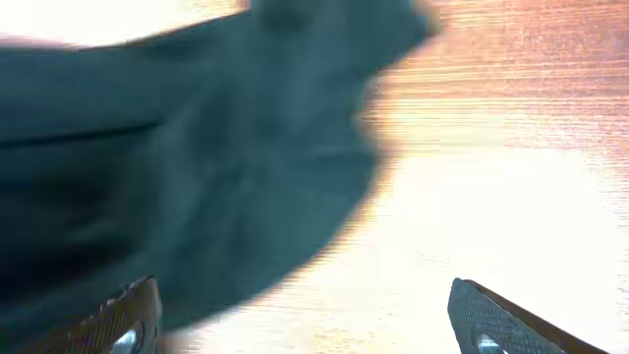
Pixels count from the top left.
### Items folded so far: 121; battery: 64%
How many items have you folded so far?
I have folded 121 items so far.

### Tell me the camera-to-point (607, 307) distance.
22.8 cm

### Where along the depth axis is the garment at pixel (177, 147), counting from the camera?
27.6 cm

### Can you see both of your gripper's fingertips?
Yes, at the bottom edge.

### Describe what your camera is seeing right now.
A dark, blue-green piece of fabric, blurred in the view, lies on a light surface with a wood-like grain. The right side of the surface is washed out by bright light. Two dark gripper fingertips show at the bottom edge of the view.

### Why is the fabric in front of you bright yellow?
The fabric isn't bright yellow; it's a dark blue-green.

